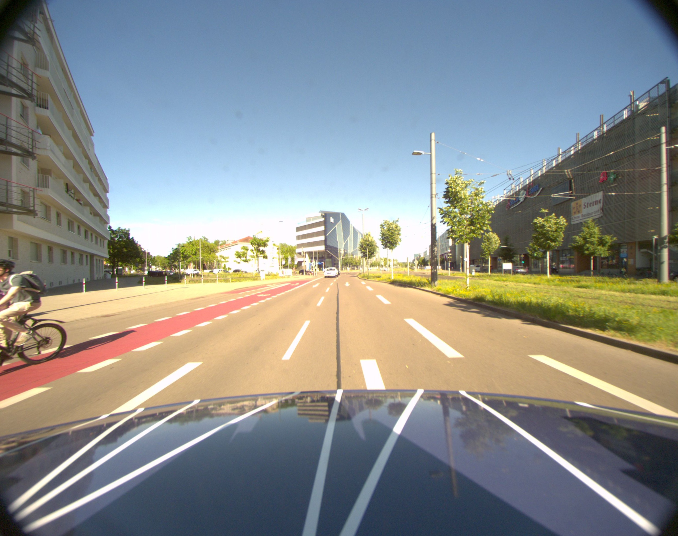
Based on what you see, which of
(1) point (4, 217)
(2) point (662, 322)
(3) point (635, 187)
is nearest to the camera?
(2) point (662, 322)

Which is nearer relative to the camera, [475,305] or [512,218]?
[475,305]

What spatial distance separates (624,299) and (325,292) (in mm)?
15542

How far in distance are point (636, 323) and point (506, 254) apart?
53940 millimetres

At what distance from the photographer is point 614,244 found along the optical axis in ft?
96.9

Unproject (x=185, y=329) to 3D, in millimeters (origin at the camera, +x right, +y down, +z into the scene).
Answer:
(-4591, 1740, 7061)

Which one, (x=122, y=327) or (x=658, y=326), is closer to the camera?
(x=658, y=326)

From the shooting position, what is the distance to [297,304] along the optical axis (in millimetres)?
11177

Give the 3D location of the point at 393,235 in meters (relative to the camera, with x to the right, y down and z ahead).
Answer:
(5.12, -3.37, 22.78)

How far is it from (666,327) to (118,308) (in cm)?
1898

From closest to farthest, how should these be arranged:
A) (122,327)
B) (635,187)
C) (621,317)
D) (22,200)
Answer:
(621,317)
(122,327)
(22,200)
(635,187)

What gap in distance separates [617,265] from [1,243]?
64.0 metres

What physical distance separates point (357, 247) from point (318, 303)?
2361cm

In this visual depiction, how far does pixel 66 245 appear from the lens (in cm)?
2184

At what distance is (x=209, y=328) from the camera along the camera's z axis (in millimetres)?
7031

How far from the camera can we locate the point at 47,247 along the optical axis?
759 inches

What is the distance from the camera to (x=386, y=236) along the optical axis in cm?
2294

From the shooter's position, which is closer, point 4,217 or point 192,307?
point 192,307

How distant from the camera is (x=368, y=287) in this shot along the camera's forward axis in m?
18.7

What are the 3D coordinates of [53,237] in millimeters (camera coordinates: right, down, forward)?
(-22534, -2603, 18725)

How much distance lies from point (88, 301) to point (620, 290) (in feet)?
99.1

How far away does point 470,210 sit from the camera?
38.1 feet

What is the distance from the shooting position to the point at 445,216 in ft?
40.5
